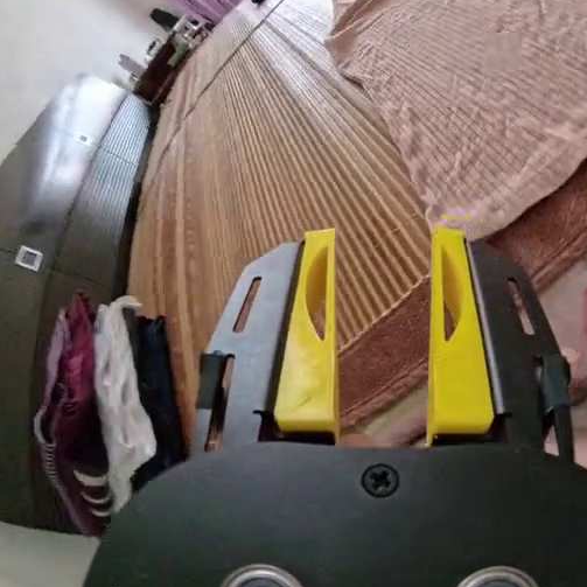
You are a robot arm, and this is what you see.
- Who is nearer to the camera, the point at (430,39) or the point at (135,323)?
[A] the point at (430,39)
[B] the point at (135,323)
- [A]
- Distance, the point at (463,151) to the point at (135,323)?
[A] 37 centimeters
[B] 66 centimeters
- [B]
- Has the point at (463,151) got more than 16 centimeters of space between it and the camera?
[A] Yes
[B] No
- [A]
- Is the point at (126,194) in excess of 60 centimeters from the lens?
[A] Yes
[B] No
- [A]
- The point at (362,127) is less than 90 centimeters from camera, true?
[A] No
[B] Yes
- [B]
